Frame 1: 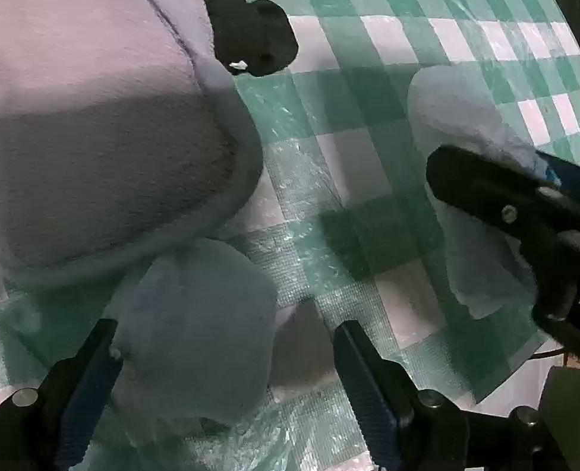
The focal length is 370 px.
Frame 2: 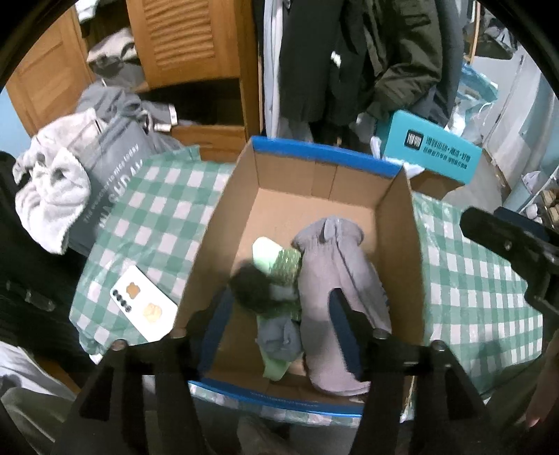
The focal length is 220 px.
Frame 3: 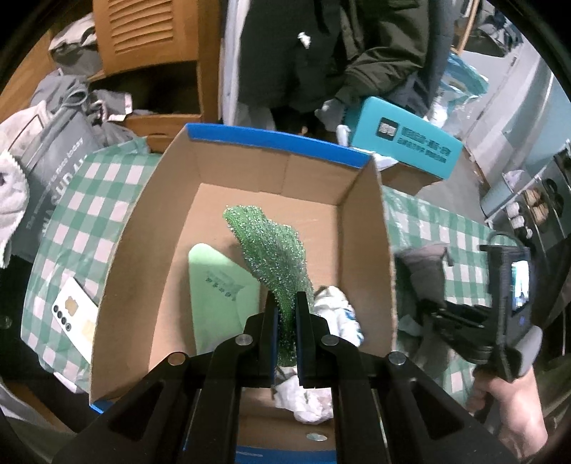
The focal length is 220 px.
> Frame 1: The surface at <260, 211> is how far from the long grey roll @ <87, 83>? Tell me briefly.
Roughly 0.088 m.
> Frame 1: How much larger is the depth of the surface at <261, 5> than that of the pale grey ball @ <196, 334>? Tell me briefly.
Depth difference is 0.032 m.
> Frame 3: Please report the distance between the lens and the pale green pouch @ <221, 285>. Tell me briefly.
I'd estimate 0.248 m.
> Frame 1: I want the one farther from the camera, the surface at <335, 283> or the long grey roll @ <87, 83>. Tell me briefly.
It would be the surface at <335, 283>.
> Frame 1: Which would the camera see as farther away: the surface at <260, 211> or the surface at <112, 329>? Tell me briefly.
The surface at <260, 211>, I'd say.
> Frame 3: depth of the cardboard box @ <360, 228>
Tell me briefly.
Roughly 0.236 m.
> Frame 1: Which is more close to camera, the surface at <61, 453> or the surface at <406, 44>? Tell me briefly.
The surface at <61, 453> sits closer.
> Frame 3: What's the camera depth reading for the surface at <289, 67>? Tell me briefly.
0.393 m, roughly.
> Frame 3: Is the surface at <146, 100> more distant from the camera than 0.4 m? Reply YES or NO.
YES.
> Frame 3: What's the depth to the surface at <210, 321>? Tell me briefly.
Somewhere near 0.227 m.
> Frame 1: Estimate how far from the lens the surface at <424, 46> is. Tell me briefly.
0.200 m.
